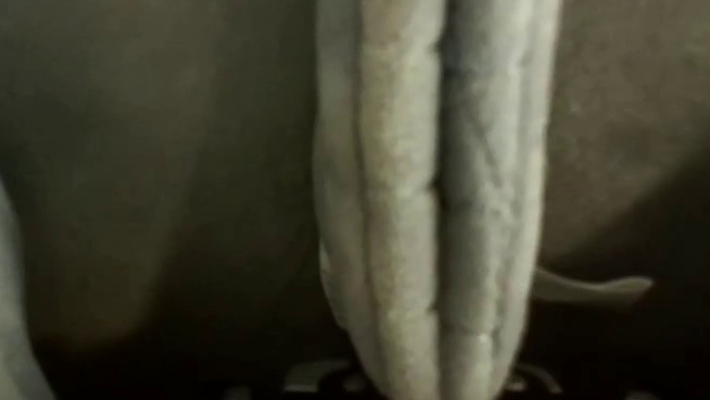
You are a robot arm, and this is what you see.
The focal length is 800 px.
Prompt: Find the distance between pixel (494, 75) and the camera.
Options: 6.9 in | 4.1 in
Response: 4.1 in

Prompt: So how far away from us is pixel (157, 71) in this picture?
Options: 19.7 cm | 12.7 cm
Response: 12.7 cm

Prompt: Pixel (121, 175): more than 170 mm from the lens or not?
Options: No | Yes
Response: No

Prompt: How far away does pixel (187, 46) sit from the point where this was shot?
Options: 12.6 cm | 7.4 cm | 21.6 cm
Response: 12.6 cm

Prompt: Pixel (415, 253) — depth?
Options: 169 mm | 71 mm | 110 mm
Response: 110 mm

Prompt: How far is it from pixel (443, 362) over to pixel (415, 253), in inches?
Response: 0.7 in.

